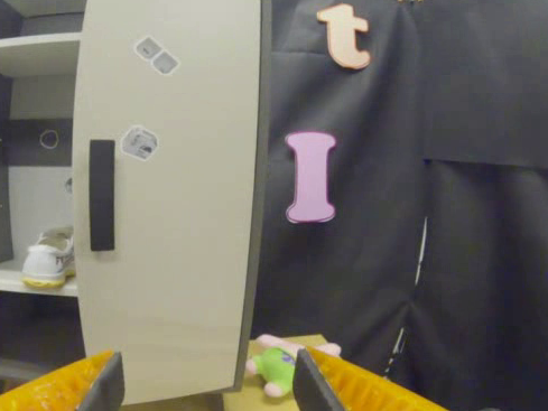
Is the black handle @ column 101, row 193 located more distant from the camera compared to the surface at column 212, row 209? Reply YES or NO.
NO

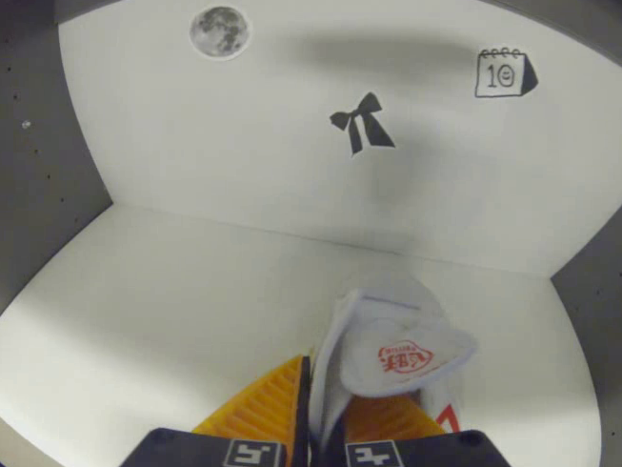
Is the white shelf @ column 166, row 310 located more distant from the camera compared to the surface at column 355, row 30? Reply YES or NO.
YES

